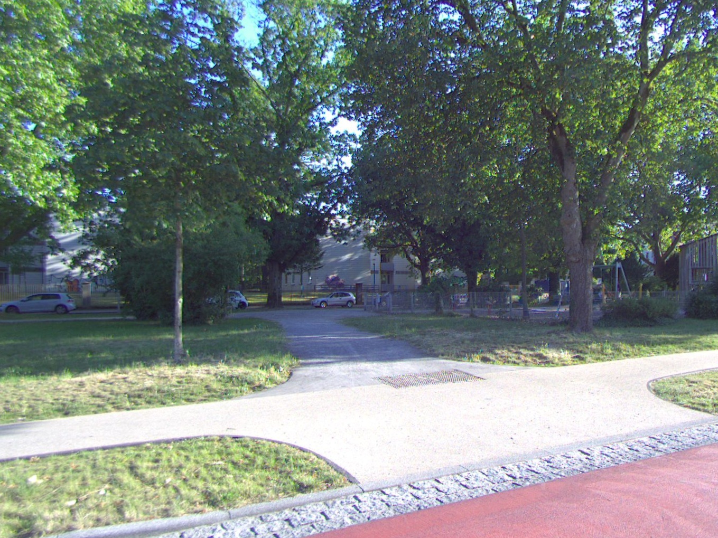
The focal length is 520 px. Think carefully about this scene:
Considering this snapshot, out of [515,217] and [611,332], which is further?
[515,217]

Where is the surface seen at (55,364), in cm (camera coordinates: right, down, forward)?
(-500, 153, 925)

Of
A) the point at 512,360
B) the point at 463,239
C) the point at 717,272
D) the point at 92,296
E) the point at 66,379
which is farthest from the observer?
the point at 92,296

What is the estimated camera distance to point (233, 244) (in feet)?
59.3

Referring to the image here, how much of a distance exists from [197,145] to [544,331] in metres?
8.70

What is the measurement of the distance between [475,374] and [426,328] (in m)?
5.64

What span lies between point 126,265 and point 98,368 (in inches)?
424

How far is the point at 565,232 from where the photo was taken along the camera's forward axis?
1275 centimetres

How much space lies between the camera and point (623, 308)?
16.8 meters

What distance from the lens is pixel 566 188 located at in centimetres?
1250

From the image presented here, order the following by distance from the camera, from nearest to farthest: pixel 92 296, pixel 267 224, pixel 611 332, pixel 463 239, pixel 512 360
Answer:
pixel 512 360 → pixel 611 332 → pixel 267 224 → pixel 463 239 → pixel 92 296

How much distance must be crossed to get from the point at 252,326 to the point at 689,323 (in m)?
13.4

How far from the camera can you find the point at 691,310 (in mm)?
18597

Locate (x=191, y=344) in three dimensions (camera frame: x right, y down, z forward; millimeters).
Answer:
(-3517, 1549, 11510)

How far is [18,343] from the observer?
12.9 meters

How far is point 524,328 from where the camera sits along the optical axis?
12.8m

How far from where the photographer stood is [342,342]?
1209 centimetres

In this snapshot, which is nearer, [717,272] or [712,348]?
[712,348]

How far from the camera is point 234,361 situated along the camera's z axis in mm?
9107

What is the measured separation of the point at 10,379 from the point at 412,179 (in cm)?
854

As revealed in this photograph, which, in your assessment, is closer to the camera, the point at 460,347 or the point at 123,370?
the point at 123,370

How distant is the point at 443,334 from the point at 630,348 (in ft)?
14.0

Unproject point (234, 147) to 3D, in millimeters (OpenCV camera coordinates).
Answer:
(-1967, -1861, 8669)
